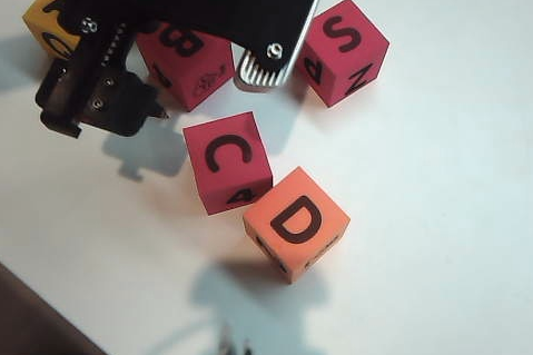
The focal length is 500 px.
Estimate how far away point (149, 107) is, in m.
0.264
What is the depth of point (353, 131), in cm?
40.3
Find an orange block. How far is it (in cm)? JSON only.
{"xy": [295, 222], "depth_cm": 32.5}
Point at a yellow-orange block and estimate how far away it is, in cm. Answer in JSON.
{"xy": [58, 42], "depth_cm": 38.4}
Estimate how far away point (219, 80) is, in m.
0.406
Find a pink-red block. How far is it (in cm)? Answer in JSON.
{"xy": [226, 148], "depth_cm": 34.2}
